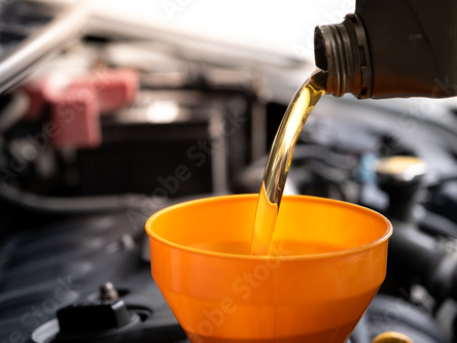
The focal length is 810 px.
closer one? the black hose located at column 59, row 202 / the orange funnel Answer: The orange funnel
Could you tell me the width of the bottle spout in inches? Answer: 1.7 inches
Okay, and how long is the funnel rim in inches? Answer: 5.1 inches
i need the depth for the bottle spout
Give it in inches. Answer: 18.4 inches
